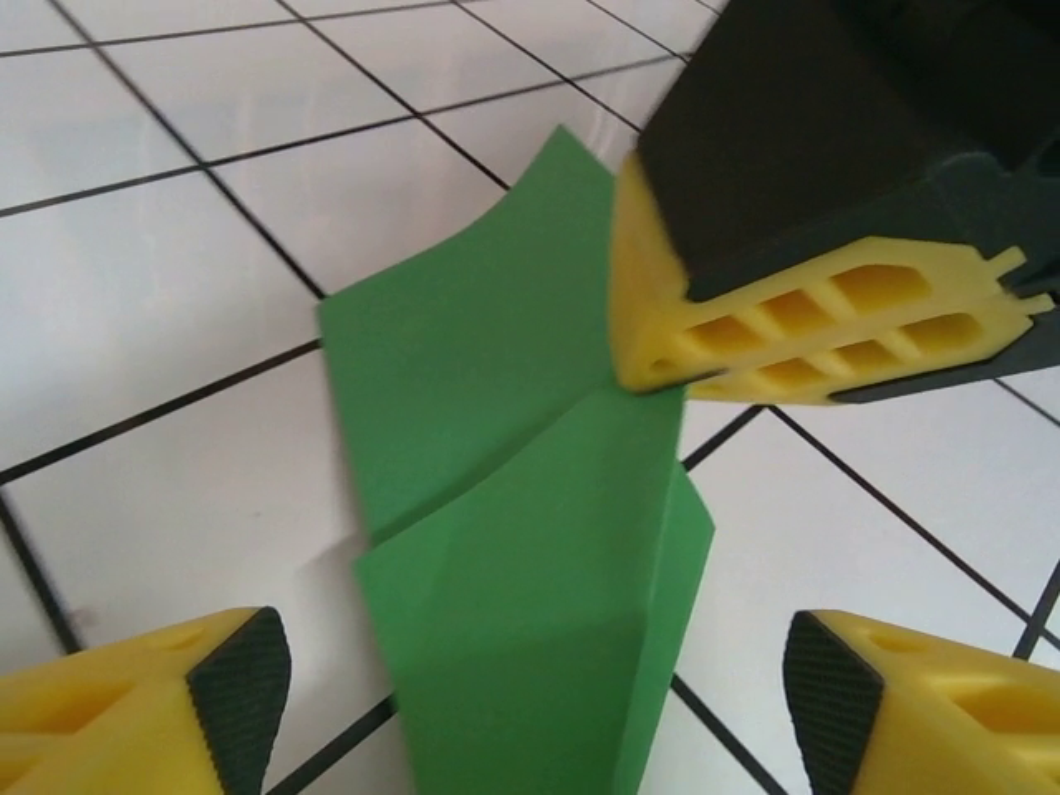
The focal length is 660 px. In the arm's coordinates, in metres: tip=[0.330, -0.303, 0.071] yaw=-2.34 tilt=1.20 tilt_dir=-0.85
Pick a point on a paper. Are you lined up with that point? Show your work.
Paper: pixel (515, 549)
Going straight down, the gripper lands at: (492, 718)
Offset right in the picture ≈ 0.000 m
Offset up in the picture ≈ 0.025 m
Picture right, in the arm's axes = (cos(yaw), sin(yaw)) = (cos(-2.34), sin(-2.34)) = (-0.696, -0.718)
Picture up, in the arm's axes = (-sin(yaw), cos(yaw)) = (0.718, -0.696)
Move = offset right × picture right + offset up × picture up = 0.000 × (-0.696, -0.718) + 0.025 × (0.718, -0.696) = (0.018, -0.017) m
New position = tip + move = (0.330, -0.303) + (0.018, -0.017) = (0.348, -0.320) m
Length of the move = √(0.018² + (-0.017)²) = 0.025 m
Lined up (within 0.02 m)? 0.025 ≥ 0.02, so no
